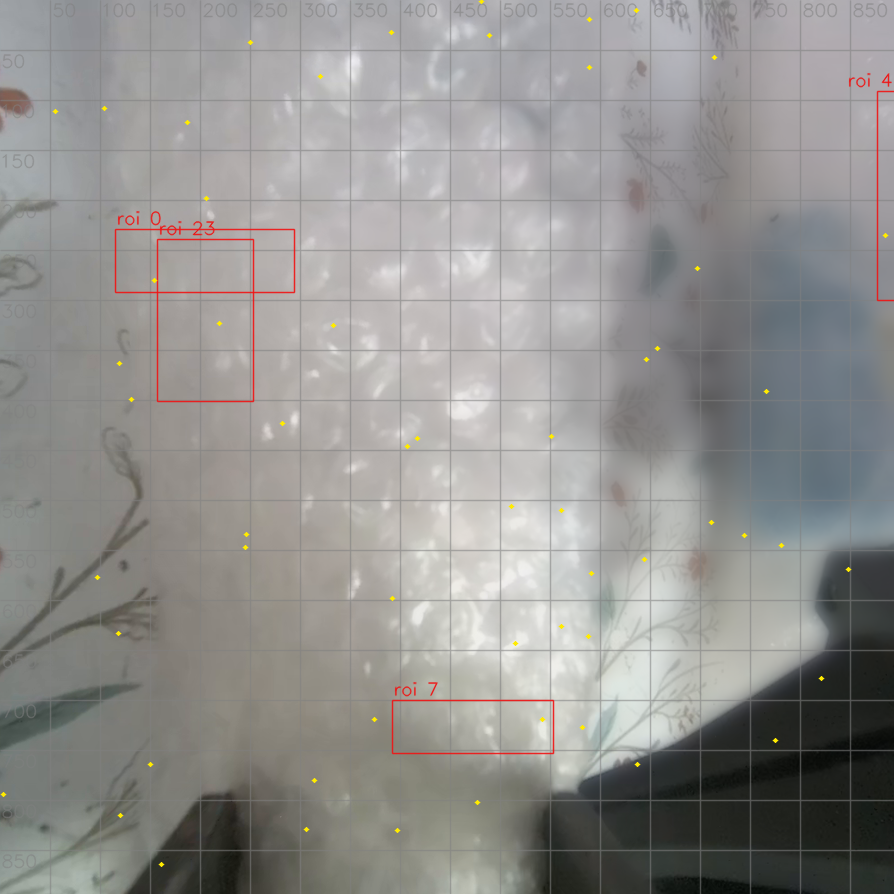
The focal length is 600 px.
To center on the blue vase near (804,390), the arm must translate right.
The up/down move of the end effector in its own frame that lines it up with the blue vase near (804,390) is 1.5 centimetres up.
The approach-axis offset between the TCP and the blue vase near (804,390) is 15.6 centimetres.
